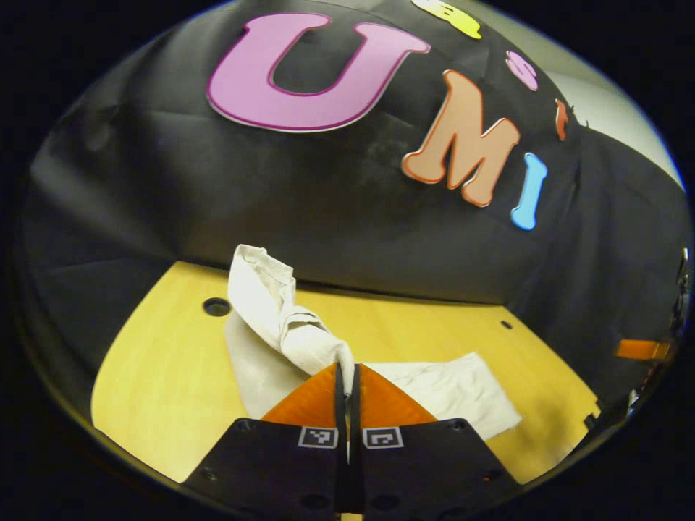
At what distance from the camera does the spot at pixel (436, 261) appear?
513 mm

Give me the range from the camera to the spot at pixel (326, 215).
401 mm

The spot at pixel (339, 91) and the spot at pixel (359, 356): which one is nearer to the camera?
The spot at pixel (339, 91)

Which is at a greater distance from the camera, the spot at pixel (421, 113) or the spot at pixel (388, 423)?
The spot at pixel (421, 113)

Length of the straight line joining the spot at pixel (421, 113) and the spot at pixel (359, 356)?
484 mm

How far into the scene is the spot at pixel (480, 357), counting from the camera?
392 mm

